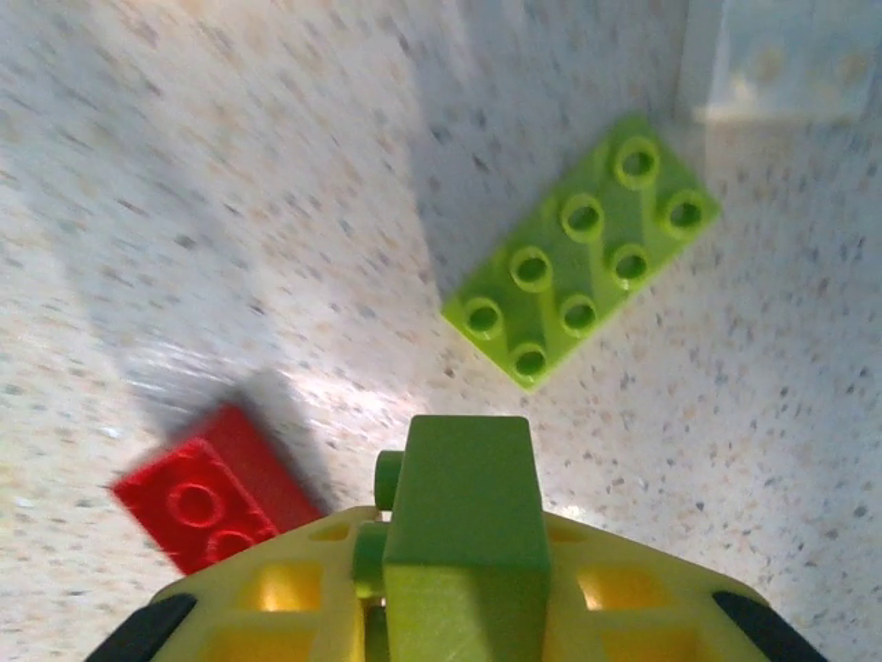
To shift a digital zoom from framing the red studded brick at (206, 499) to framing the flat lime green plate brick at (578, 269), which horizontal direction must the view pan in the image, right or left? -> right
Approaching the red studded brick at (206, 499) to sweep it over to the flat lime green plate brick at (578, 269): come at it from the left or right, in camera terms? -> left
